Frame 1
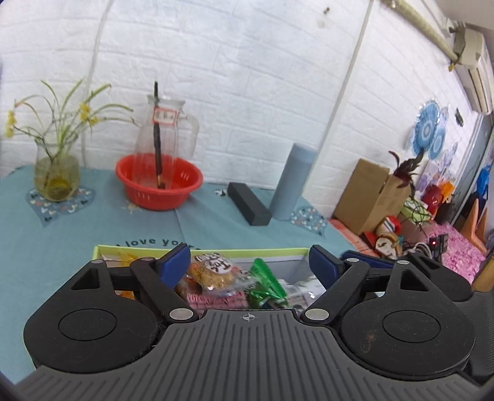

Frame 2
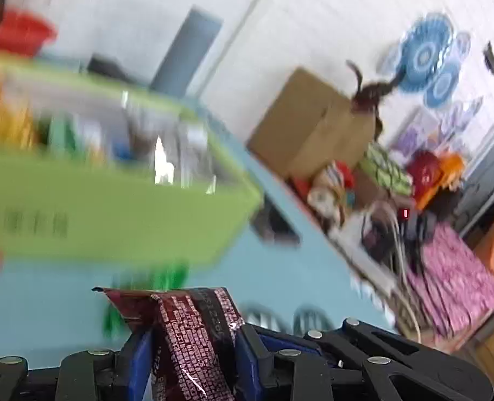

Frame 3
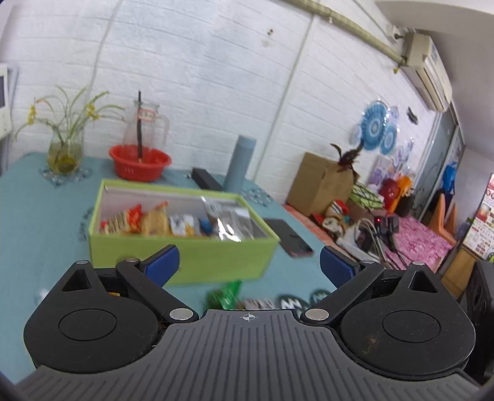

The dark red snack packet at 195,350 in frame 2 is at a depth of 12.8 centimetres.
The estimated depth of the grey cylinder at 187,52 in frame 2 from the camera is 61.9 centimetres.
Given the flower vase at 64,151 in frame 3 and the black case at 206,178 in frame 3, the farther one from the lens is the black case.
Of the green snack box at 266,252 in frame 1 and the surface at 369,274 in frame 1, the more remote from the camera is the green snack box at 266,252 in frame 1.
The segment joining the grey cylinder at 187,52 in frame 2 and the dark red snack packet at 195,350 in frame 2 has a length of 57.6 centimetres.
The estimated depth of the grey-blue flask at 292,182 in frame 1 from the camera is 52.5 centimetres.
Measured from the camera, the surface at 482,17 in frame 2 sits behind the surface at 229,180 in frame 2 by 87.8 centimetres.
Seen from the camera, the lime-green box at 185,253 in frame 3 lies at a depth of 29.2 centimetres.
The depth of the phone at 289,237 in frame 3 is 57.0 centimetres.
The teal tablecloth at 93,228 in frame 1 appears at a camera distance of 32.0 centimetres.
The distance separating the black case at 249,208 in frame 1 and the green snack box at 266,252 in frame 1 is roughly 22.3 centimetres.
